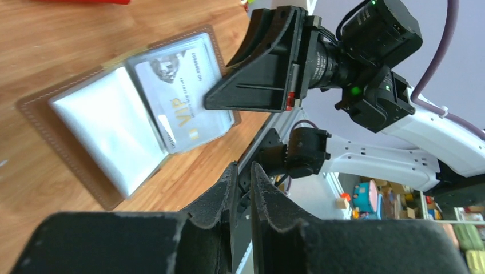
**What's the forward offset of the card holder at [86, 142] from the fingertips along the tool axis?**
2.3 cm

**Is the card holder at [86, 142] on the gripper's right or left side?**
left

